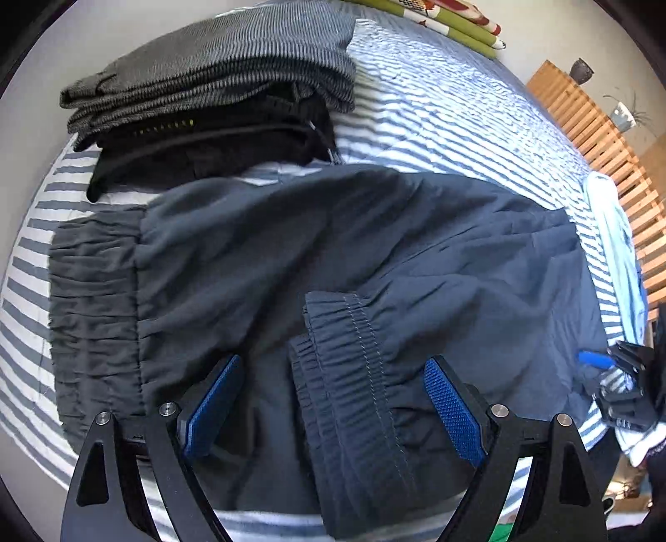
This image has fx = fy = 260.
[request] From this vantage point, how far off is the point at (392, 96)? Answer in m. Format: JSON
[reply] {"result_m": 0.234}
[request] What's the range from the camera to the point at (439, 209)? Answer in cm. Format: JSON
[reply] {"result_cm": 16.3}
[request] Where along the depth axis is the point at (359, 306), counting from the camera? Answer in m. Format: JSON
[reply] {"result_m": 0.126}
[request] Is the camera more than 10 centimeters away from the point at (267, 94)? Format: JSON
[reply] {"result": true}
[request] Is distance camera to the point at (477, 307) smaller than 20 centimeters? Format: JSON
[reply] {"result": true}
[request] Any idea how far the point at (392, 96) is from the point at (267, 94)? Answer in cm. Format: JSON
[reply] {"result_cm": 15.6}
